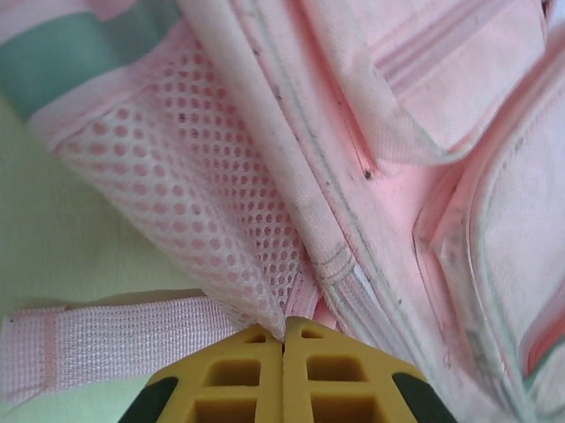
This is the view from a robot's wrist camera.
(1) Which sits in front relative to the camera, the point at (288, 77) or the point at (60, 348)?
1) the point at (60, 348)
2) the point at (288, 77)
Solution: 2) the point at (288, 77)
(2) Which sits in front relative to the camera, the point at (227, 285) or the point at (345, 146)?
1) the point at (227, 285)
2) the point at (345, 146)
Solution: 1) the point at (227, 285)
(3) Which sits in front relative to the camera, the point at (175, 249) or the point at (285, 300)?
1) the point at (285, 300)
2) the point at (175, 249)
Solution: 2) the point at (175, 249)
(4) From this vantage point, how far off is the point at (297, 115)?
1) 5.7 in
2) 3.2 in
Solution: 2) 3.2 in
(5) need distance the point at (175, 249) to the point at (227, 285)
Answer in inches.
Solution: 0.6 in.
